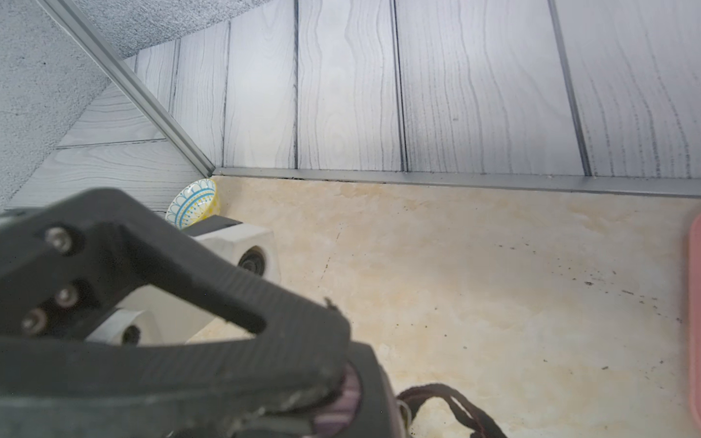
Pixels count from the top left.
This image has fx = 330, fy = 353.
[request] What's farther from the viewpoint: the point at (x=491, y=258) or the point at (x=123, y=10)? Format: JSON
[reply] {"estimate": "point at (x=123, y=10)"}
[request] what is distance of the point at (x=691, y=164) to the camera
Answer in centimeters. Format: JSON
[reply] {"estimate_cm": 37.9}
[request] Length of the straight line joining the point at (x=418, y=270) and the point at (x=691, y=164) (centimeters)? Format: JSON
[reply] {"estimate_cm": 29.5}
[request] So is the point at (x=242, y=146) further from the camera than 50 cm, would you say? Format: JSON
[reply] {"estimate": true}
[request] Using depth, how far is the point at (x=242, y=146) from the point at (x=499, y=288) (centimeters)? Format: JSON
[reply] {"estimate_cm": 53.8}
